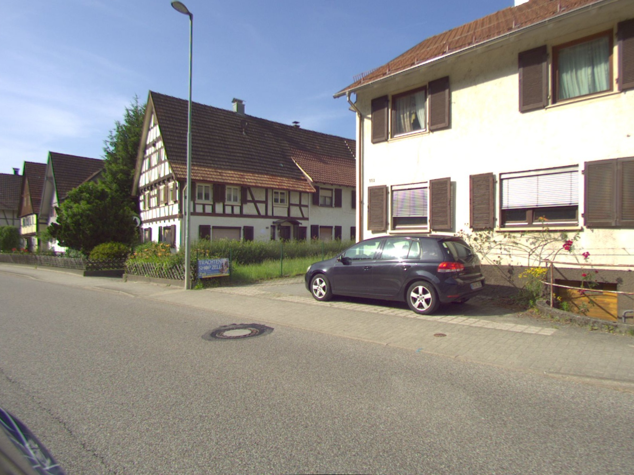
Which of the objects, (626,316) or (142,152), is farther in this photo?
(142,152)

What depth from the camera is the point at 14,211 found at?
52315 millimetres

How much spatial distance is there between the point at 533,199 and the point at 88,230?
19904 mm

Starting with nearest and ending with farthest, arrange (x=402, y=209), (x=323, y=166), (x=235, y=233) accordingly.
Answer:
(x=402, y=209)
(x=235, y=233)
(x=323, y=166)

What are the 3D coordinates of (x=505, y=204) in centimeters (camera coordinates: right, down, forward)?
(431, -75, 887)

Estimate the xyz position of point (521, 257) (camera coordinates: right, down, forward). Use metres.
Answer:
(4.51, 0.42, 8.53)

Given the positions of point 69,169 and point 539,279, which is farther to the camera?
point 69,169

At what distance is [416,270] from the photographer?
727 cm

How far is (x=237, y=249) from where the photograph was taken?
17.5m

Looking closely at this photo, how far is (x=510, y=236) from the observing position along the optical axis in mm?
8684

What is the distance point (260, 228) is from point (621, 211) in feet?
63.4

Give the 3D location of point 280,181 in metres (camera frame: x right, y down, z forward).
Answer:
(-2.31, -3.46, 25.34)

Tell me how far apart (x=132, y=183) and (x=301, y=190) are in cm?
1214

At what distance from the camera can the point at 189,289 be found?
1175 centimetres

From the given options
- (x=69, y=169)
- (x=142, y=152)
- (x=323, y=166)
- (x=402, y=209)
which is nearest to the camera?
(x=402, y=209)

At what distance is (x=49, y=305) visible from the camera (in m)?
10.2

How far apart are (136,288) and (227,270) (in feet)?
9.87

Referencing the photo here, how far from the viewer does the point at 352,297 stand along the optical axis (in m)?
8.41

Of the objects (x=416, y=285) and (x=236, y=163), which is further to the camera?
(x=236, y=163)

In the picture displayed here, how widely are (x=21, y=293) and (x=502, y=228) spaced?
14.4 meters

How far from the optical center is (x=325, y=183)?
88.3 feet

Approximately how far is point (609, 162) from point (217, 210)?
1894 centimetres

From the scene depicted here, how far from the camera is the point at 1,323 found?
7.93 metres
